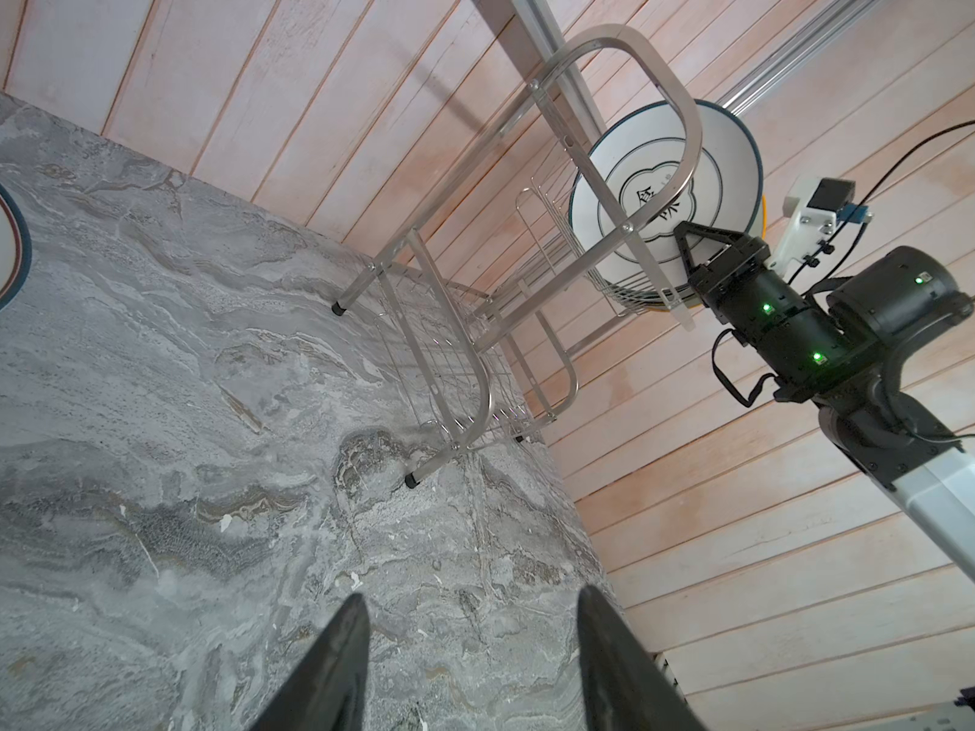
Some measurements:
Query: Point to the steel dish rack, then give the depth in mm.
Result: x=659, y=63, 326 mm
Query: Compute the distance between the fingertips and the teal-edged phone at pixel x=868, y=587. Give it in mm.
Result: no teal-edged phone in this image
